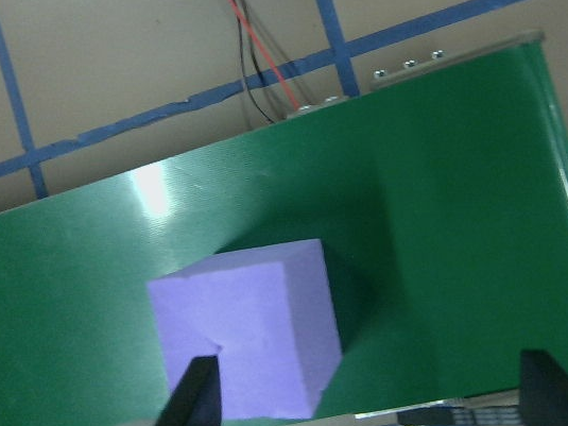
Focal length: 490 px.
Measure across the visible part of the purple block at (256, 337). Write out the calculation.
Actual span: about 7.9 cm
Endpoints: (162, 355), (335, 322)
Span in the image = sqrt((335 - 162)^2 + (355 - 322)^2) = 176 px
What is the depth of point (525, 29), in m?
0.286
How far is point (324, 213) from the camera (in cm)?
24.3
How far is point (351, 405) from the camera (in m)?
0.241
